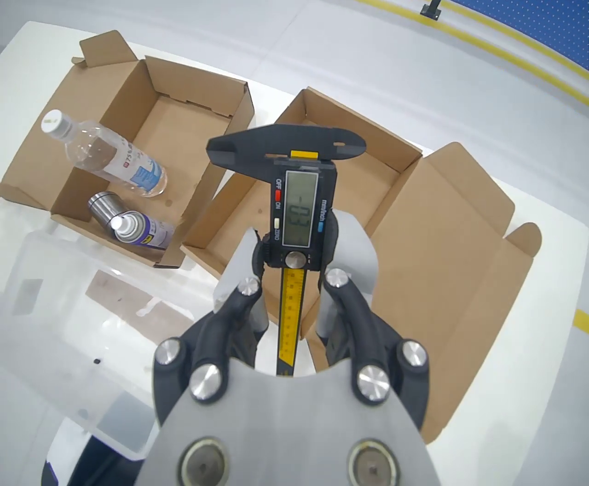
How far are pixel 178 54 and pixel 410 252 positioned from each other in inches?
76.41

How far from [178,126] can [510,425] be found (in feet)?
2.504

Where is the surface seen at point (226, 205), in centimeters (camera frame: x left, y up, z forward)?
(10.7, 4.5, 35.3)

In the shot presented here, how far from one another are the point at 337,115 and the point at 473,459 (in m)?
0.577

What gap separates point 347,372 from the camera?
60 millimetres

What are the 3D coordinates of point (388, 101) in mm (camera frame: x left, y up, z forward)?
(-573, 799, 1303)

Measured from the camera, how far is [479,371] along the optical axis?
1.048 feet

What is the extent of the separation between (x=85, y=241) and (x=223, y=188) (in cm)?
29.5

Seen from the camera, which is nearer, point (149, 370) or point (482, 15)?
point (149, 370)

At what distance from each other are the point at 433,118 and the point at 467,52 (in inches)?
24.76

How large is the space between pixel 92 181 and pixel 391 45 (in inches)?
71.76

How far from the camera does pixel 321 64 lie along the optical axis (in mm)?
1369

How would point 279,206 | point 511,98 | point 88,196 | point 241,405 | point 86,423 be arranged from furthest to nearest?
point 511,98
point 88,196
point 86,423
point 279,206
point 241,405

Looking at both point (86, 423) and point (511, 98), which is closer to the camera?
point (86, 423)

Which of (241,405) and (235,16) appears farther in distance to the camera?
(235,16)

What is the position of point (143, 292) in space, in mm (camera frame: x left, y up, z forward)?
(252, -99, 360)

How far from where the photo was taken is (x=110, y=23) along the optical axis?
1.558 meters

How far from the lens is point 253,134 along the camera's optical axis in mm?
110

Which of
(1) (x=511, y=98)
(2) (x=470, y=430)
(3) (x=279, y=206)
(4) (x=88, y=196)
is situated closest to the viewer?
(3) (x=279, y=206)

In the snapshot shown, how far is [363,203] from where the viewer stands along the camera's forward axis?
14.59 inches

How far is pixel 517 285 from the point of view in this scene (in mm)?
334

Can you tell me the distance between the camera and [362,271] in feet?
0.306

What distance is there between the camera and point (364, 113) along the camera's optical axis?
50.85 inches
